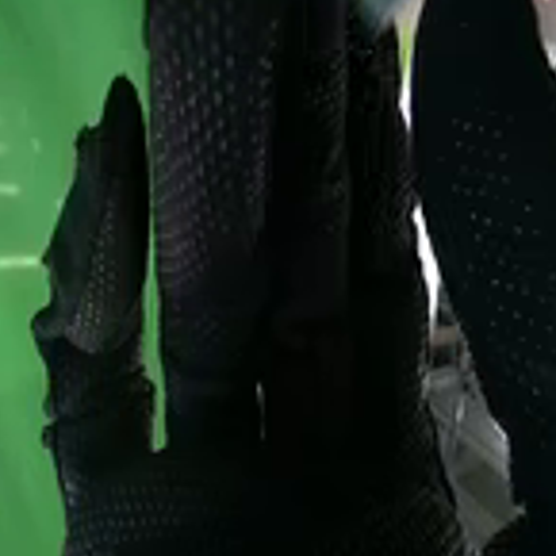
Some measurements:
**Question:** In the actual world, pixel column 78, row 44 is how far from pixel column 55, row 59? Report lengths in centimeters. No need to be exact. Don't use digits.
**Answer:** six centimetres

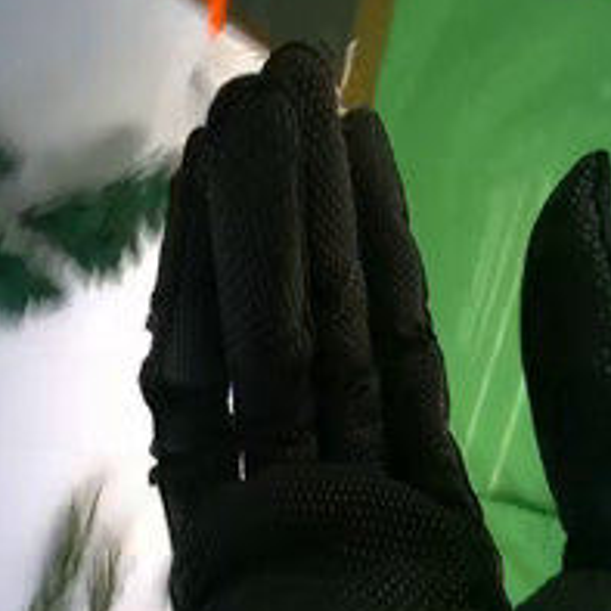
**Question:** In the actual world, pixel column 72, row 286 is how far from the blurred grey-green sprig at column 72, row 572? Report lengths in centimeters. No need to be exact. Don't use digits.
**Answer:** nine centimetres

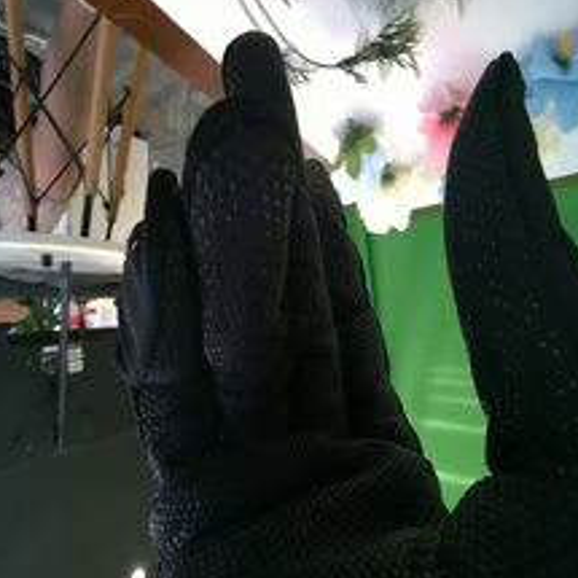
**Question:** In the actual world, the leafy sprig at column 388, row 47 is how far from pixel column 396, row 235? Report lengths in centimeters. No need to be exact. Don't use digits.
**Answer:** one hundred twenty-seven centimetres

